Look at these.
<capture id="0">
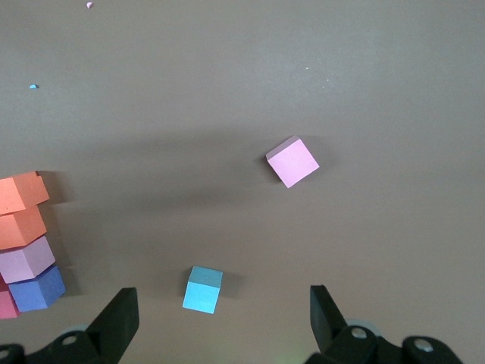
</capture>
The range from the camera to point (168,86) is 0.51 meters.
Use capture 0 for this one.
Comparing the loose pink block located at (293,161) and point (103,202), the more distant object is point (103,202).
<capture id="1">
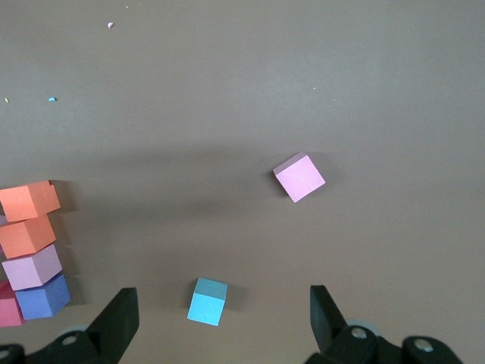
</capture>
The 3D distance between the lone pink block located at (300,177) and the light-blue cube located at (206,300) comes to 0.29 meters.
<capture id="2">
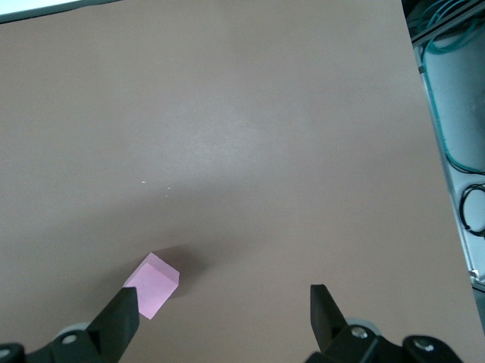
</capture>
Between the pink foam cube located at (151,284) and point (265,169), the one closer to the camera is the pink foam cube located at (151,284).
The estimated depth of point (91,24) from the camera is 0.45 meters.
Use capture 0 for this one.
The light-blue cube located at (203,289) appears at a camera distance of 0.55 meters.
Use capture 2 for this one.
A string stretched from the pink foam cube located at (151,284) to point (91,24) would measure 0.41 meters.
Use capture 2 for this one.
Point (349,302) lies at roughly 0.54 meters from the camera.
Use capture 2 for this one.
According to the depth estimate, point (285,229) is 0.52 meters from the camera.
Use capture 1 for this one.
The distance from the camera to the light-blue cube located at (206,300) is 0.55 meters.
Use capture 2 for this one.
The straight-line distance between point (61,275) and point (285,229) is 0.37 meters.
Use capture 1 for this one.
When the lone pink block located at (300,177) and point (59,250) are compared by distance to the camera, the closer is the lone pink block located at (300,177).
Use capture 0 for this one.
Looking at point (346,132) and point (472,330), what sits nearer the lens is point (346,132).
